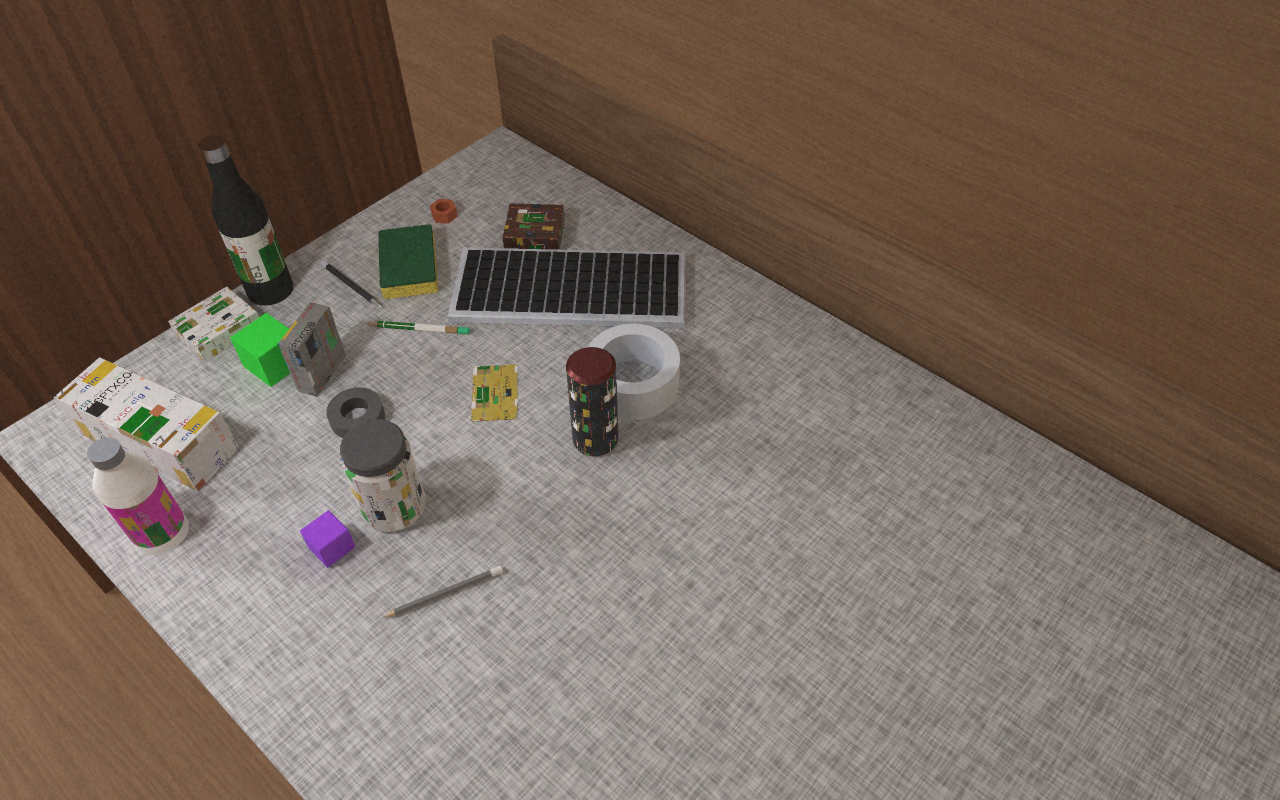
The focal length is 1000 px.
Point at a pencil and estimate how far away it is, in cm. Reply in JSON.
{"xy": [420, 327], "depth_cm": 125.7}
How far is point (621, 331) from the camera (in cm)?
119.6
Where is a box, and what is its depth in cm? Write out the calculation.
Location: (534, 226)
Opposite edges: (505, 225), (562, 227)
Apparent size = sqrt((562 - 505)^2 + (227 - 225)^2) = 57 px
Real size ≈ 7.7 cm
Distance from the camera = focal length * real size / apparent size = 1000 * 7.7 / 57 = 135.1 cm
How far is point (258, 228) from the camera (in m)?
1.21
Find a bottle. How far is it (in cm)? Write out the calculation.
Location: (245, 228)
Opposite edges: (219, 229), (265, 210)
Apparent size = sqrt((265 - 219)^2 + (229 - 210)^2) = 50 px
Real size ≈ 5.8 cm
Distance from the camera = focal length * real size / apparent size = 1000 * 5.8 / 50 = 116.0 cm
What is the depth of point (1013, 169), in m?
2.55
